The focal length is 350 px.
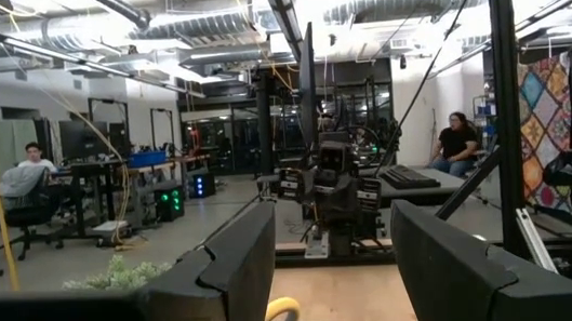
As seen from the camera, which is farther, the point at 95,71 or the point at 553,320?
the point at 95,71

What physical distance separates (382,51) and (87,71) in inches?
184.59

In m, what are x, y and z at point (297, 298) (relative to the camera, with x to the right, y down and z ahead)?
(0.021, 0.244, 0.624)

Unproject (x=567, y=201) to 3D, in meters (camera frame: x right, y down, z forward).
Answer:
(2.636, 0.386, 3.171)

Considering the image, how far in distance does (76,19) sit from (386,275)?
538.5 cm

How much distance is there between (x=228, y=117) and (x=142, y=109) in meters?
1.39

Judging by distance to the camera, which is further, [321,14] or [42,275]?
[321,14]

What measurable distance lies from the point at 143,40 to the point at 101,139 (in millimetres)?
1527

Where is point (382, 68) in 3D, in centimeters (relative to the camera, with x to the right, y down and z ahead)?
(157.2, -150.3, 562.4)

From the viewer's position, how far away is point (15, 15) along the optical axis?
4.52m

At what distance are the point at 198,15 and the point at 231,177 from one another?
267.8cm

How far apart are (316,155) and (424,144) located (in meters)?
5.50

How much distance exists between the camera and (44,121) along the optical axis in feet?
16.45

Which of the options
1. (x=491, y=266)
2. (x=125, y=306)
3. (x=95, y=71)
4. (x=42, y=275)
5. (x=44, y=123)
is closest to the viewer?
(x=125, y=306)

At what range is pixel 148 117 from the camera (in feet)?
18.97

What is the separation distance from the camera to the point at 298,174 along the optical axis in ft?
2.06

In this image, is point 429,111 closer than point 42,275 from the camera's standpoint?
No

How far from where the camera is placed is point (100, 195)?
180.25 inches

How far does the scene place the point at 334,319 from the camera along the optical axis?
0.54 metres

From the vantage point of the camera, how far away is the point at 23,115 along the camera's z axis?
17.359 ft

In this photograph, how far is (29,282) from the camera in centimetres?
319.7

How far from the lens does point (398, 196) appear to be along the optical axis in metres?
1.22

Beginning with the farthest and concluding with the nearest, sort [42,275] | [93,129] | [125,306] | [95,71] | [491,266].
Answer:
[95,71]
[93,129]
[42,275]
[491,266]
[125,306]
